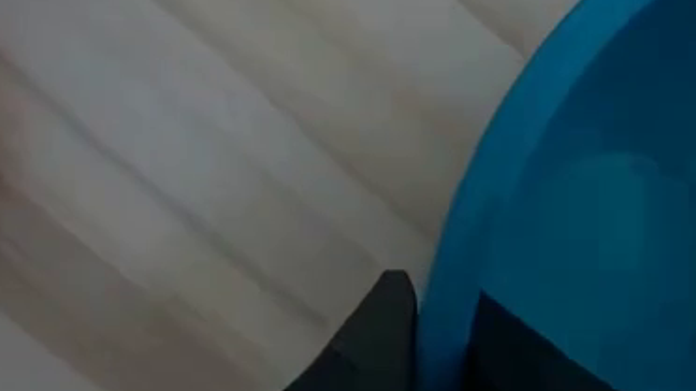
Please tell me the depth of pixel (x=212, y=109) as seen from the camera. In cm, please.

Approximately 16.9 centimetres.

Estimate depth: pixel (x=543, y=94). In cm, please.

About 8.4 centimetres from the camera.

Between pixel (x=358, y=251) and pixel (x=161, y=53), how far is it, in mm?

Close to 78 millimetres.

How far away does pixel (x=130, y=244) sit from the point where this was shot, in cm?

Estimated at 16.9 centimetres.

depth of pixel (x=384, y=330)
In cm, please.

7.8 centimetres.

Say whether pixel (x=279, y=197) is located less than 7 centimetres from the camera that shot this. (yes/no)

No

